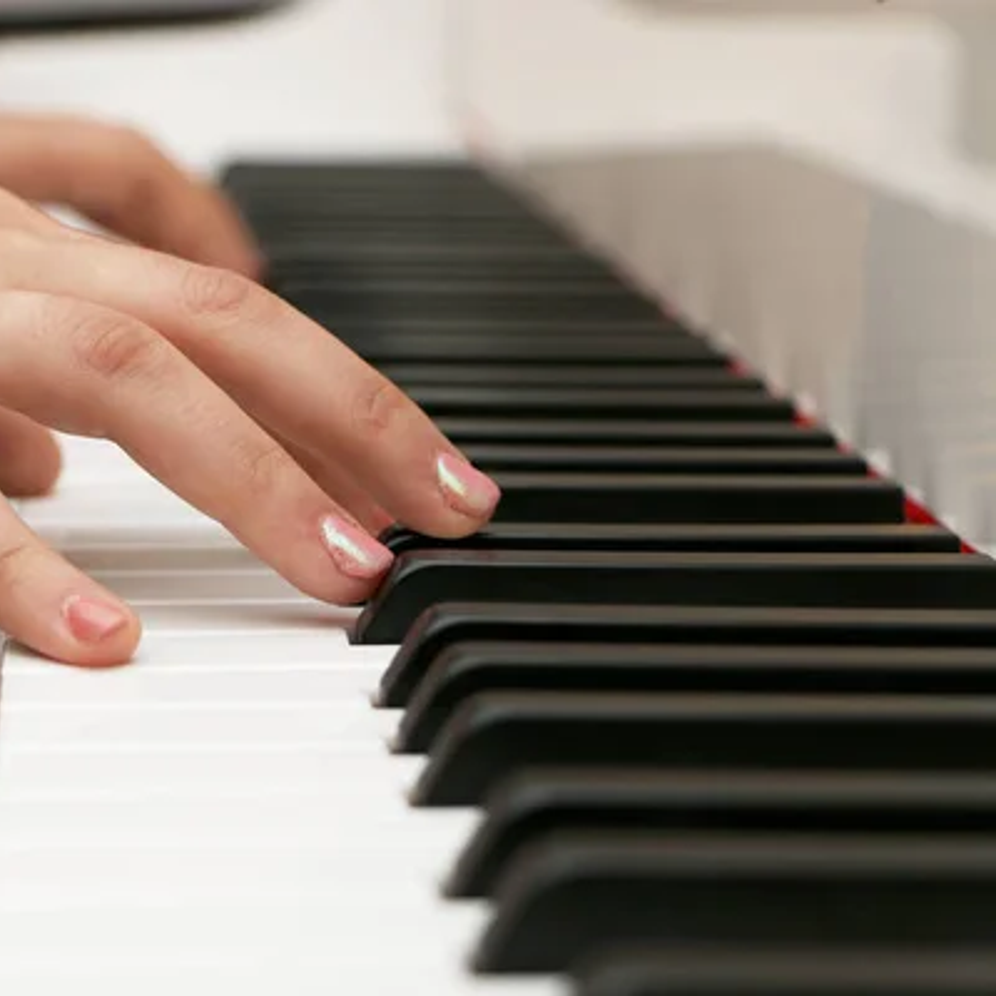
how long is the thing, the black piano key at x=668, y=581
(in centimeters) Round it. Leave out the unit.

8

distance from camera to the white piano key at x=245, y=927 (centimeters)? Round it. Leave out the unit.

39

